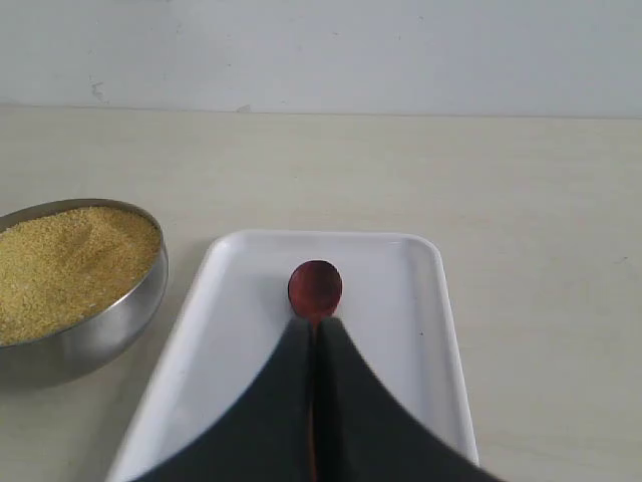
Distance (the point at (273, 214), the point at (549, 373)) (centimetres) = 27.1
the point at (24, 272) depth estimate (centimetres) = 34.3
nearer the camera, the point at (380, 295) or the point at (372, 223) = point at (380, 295)
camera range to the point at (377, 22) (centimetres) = 58.9
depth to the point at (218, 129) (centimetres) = 65.1
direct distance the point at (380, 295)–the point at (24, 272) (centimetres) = 25.3
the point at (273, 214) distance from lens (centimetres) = 48.1
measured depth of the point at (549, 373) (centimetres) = 31.7
